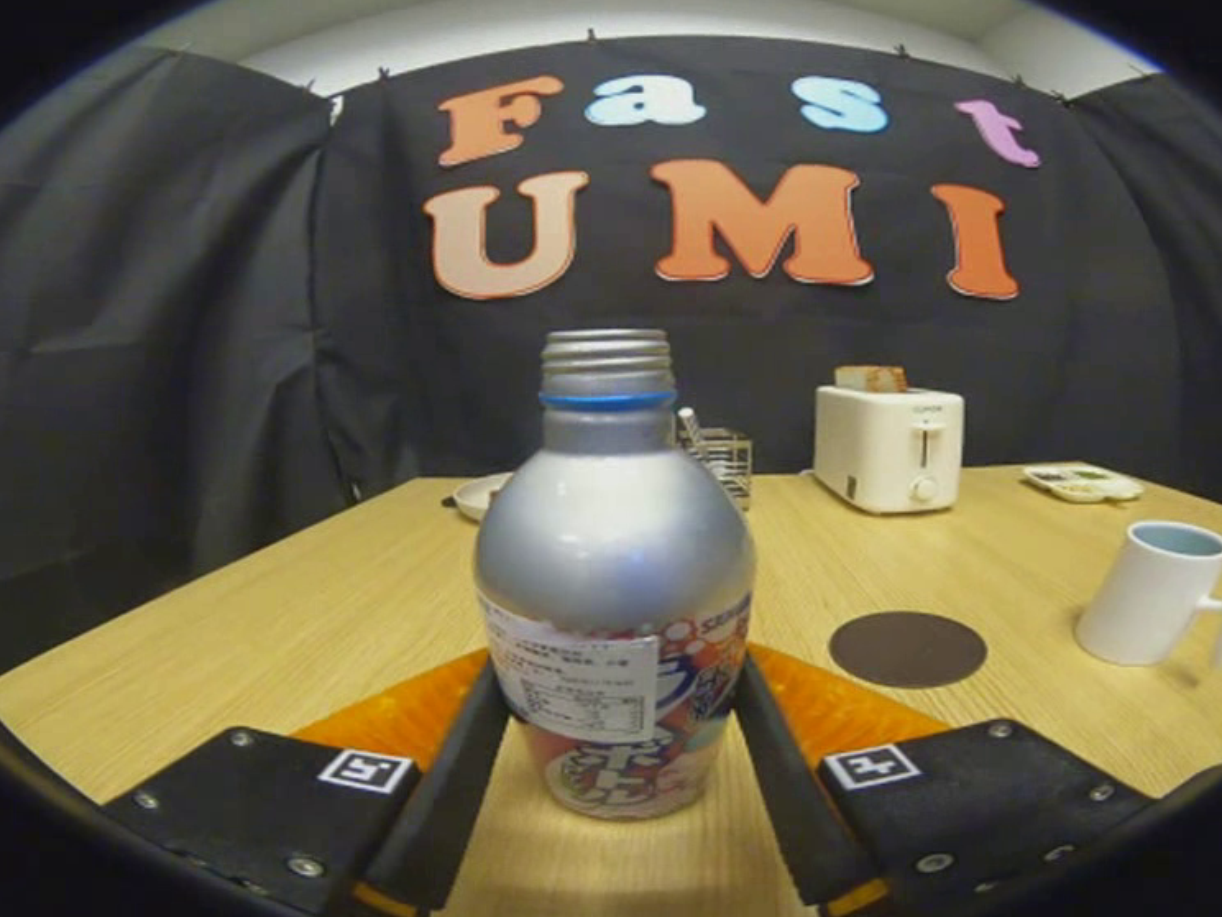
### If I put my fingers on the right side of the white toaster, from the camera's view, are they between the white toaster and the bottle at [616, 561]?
no

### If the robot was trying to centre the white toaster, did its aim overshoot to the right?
no

